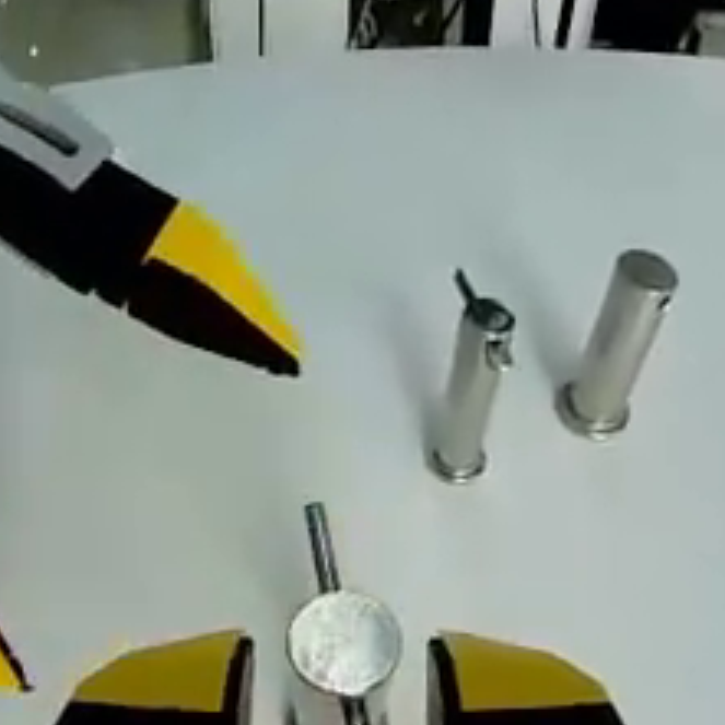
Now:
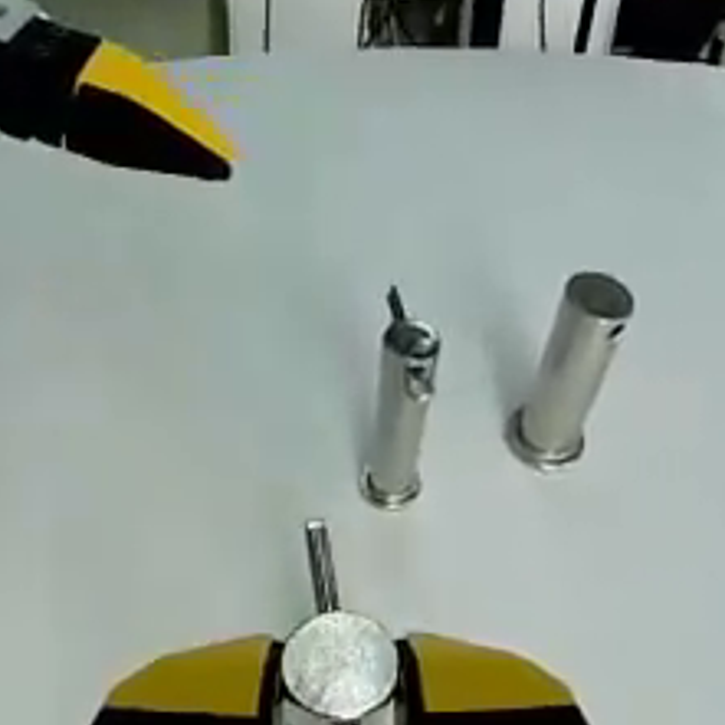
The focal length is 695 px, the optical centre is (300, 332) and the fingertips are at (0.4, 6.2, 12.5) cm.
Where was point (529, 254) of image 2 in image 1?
[557, 239]
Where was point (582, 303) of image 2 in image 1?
[633, 278]
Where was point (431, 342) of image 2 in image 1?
[507, 317]
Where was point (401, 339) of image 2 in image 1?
[482, 315]
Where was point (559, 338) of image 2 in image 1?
[609, 312]
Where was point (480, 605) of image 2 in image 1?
[532, 580]
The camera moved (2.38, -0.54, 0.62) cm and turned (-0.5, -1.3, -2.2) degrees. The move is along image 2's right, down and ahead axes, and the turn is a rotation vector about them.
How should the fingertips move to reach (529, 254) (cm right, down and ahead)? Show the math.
Match in image 1: (557, 239)
Lens distortion: too large to triangulate
Depth by eye ≈ 28.5 cm
Right of the camera ≈ 9.8 cm
Down from the camera ≈ -3.3 cm
Offset = (right, down, depth) - fingertips = (9.8, -3.3, 28.5) - (0.4, 6.2, 12.5) = (9.4, -9.5, 16.0) cm
Is that point where the fingertips would close? no
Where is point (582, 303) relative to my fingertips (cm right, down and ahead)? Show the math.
Match in image 1: (633, 278)
Lens distortion: too large to triangulate
Depth by eye ≈ 16.9 cm
Right of the camera ≈ 7.3 cm
Down from the camera ≈ -0.7 cm
Offset = (right, down, depth) - fingertips = (7.3, -0.7, 16.9) - (0.4, 6.2, 12.5) = (6.9, -6.9, 4.4) cm
Is that point where the fingertips would close? no
